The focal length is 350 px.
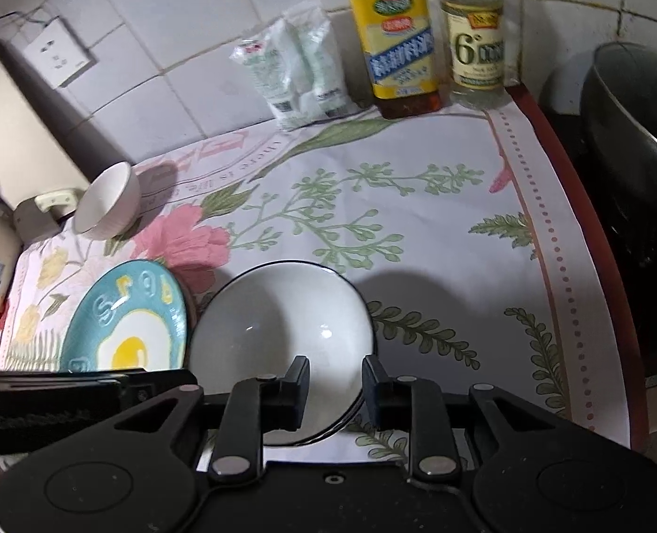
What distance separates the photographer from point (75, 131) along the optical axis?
1.408 ft

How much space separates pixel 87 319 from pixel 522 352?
1.407ft

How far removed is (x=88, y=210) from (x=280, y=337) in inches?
16.28

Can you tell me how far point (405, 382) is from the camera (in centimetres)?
9.9

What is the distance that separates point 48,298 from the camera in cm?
43.5

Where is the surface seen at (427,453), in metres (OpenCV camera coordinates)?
(0.019, 0.036, 0.059)

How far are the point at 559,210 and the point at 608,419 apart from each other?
0.627 ft

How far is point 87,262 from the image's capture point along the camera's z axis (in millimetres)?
433

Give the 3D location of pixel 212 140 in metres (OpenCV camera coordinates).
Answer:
(-0.168, -0.184, 0.466)

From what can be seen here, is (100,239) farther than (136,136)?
No

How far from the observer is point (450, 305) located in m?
0.264

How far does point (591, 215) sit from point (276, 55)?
14.34 inches

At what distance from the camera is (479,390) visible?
8.7 centimetres

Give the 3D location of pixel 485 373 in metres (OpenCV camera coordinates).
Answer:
(0.116, 0.078, 0.230)

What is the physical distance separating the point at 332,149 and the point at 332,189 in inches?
2.39

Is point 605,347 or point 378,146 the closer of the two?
point 605,347

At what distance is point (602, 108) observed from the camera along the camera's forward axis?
22.1cm

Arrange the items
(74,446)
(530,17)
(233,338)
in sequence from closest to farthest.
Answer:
1. (74,446)
2. (233,338)
3. (530,17)

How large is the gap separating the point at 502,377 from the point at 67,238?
65.2 cm

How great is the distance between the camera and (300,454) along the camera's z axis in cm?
23.8

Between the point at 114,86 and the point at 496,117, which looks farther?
the point at 114,86

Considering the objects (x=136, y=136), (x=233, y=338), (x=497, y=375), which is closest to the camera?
(x=233, y=338)

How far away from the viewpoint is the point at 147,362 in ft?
0.948
